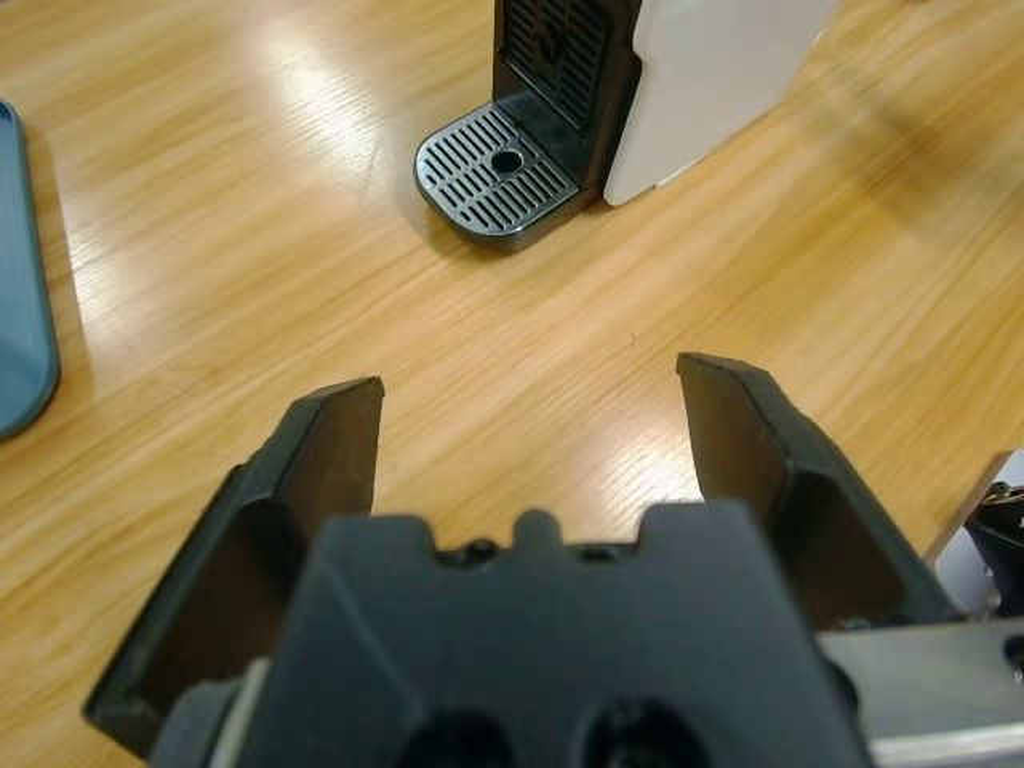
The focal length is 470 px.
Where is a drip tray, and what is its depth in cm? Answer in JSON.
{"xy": [485, 176], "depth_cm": 27.6}
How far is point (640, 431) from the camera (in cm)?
26.5
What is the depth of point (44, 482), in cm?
22.6
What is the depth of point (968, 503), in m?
0.271
